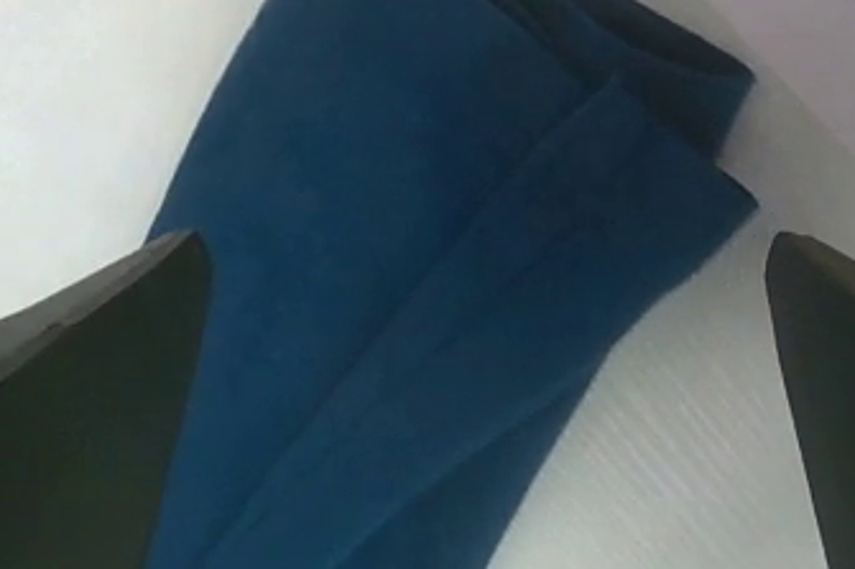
1. How far does the hand have to reach forward to get level with the navy cloth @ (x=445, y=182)?
(A) 71 mm
(B) 131 mm
A
2. The navy cloth, relative to the gripper: left side or right side?
(A) left
(B) right
A
